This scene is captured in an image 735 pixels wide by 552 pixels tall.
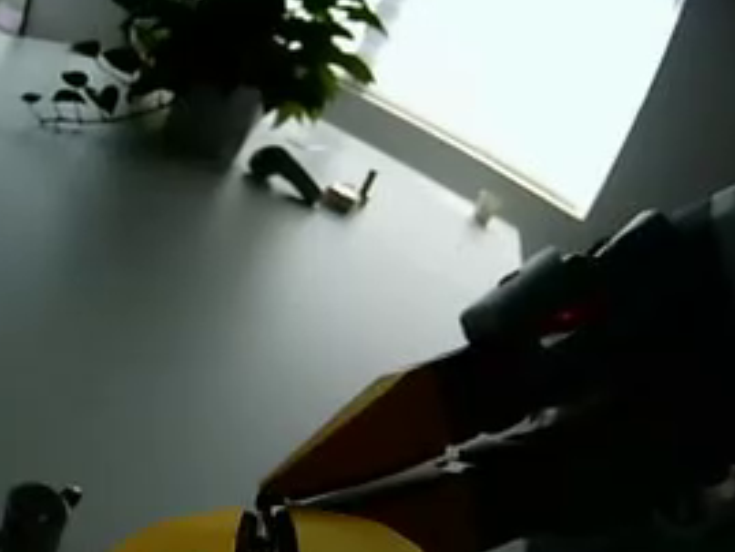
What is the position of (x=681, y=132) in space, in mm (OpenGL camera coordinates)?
(1343, 571, -2138)

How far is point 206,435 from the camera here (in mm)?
311

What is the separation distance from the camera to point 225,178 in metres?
0.77

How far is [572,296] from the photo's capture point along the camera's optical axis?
0.14m

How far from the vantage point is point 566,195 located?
2359mm

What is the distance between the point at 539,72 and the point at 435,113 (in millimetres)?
493

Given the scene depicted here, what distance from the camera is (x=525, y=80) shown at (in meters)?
2.31

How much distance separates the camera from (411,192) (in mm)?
1459

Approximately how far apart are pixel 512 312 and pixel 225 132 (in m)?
0.76

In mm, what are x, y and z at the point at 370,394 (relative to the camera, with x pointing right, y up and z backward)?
(1, -27, -130)

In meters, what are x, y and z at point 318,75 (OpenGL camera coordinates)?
(-0.071, 0.317, -0.882)

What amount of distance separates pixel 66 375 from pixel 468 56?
2375 mm

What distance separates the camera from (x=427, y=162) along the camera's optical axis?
2.45 meters

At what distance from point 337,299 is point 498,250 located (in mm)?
851

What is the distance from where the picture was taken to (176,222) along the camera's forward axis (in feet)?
1.81

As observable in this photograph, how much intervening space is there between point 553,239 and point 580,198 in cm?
21.3

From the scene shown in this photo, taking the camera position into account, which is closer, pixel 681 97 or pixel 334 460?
pixel 334 460

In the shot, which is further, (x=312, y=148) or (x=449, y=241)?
(x=312, y=148)

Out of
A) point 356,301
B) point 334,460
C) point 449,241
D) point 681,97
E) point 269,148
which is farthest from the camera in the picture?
point 681,97

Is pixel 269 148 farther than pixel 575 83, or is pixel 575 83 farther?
pixel 575 83

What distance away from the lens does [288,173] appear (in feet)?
2.85

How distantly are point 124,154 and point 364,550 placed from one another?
0.67 metres

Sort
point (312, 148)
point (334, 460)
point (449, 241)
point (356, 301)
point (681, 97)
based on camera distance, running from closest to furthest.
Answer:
point (334, 460), point (356, 301), point (449, 241), point (312, 148), point (681, 97)
